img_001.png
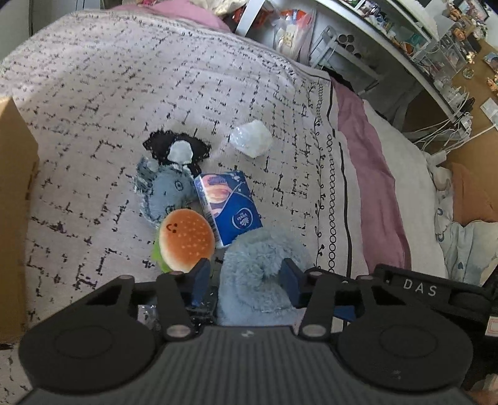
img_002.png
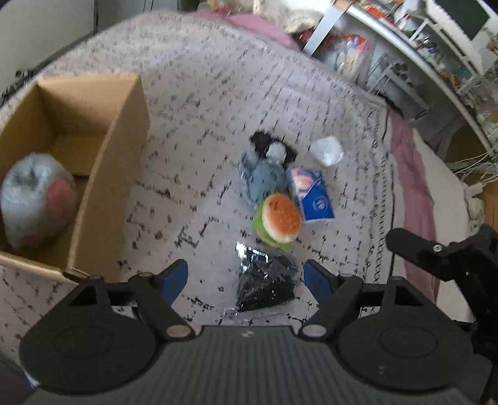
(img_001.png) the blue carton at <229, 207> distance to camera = 21 centimetres.
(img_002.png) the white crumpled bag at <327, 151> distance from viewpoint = 32 centimetres.
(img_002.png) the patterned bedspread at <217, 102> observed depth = 33 centimetres.
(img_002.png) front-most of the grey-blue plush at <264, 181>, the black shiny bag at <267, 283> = The black shiny bag.
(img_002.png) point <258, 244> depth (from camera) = 25 centimetres.
